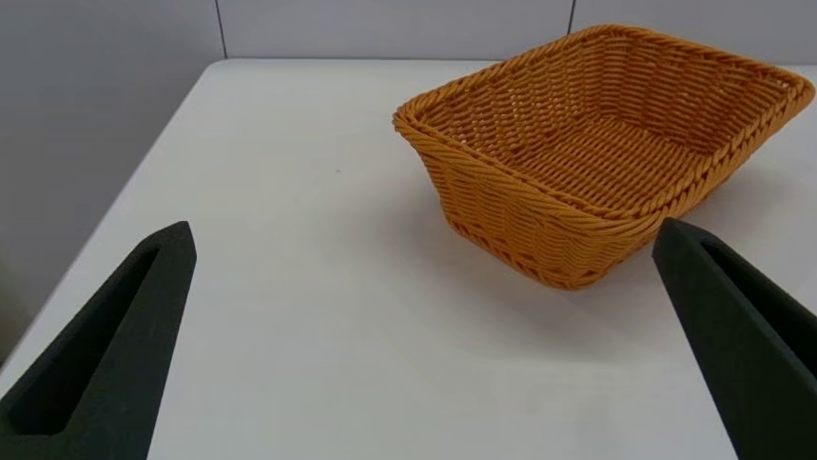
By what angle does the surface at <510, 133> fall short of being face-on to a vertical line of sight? 78°
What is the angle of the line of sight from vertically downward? 53°
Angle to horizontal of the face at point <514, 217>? 71°
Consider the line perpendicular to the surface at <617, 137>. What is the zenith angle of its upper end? 4°
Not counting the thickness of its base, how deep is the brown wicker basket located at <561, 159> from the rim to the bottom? 8.5 centimetres
